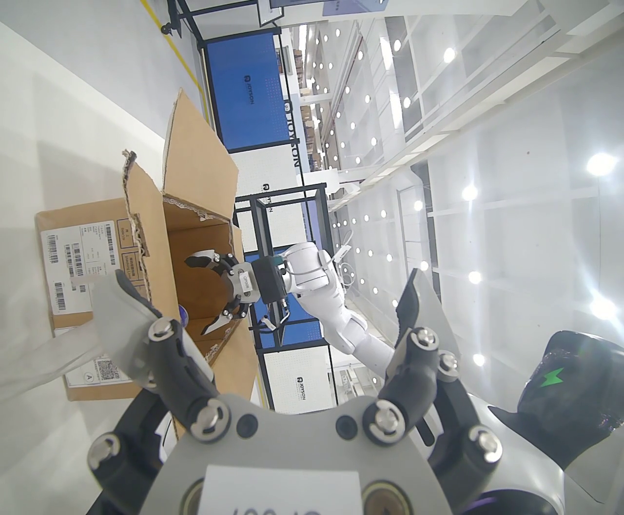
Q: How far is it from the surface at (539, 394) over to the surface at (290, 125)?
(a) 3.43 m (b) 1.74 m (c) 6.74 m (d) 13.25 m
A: (a) 3.43 m
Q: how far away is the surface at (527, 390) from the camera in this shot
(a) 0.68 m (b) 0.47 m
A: (b) 0.47 m
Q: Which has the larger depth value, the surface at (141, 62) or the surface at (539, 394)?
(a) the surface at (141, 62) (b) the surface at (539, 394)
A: (a) the surface at (141, 62)
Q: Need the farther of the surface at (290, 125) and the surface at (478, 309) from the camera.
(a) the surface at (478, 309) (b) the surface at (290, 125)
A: (a) the surface at (478, 309)
